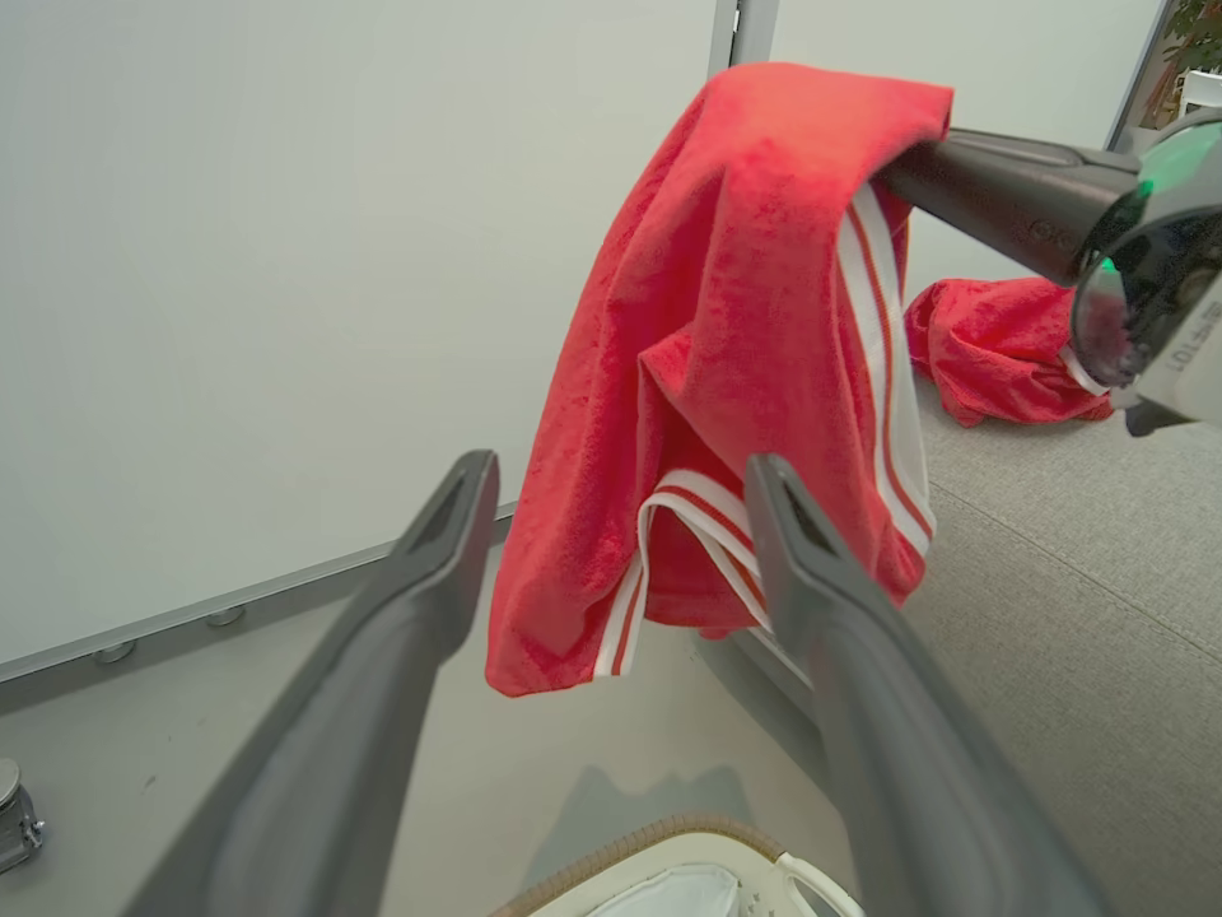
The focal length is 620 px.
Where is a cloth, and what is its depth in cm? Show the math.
Location: (985, 326)
Edge pixels: (1005, 282), (1009, 420)
Size in pixels = sqrt((1009 - 1005)^2 + (420 - 282)^2) = 138 px
Real size ≈ 10.4 cm
Distance = focal length * real size / size in pixels = 620 * 10.4 / 138 = 46.7 cm
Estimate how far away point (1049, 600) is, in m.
0.389
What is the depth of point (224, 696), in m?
0.642
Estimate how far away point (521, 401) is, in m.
0.745
